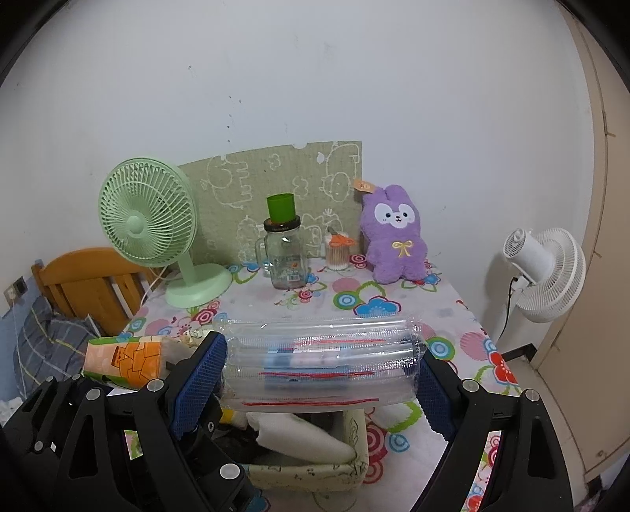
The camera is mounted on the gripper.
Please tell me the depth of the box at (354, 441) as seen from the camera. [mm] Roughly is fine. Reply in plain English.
The camera sees the box at (354, 441) at a depth of 141 mm.
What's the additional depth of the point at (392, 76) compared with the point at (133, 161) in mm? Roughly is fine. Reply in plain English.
The distance from the camera to the point at (392, 76) exceeds that to the point at (133, 161) by 115 mm.
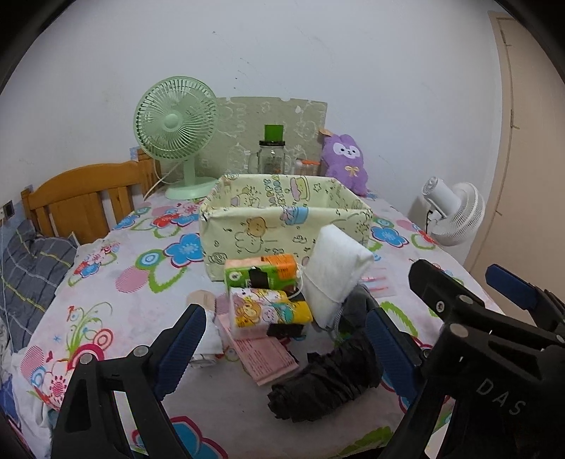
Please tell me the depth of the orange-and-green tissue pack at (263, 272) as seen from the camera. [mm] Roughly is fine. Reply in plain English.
The camera sees the orange-and-green tissue pack at (263, 272) at a depth of 208 mm.
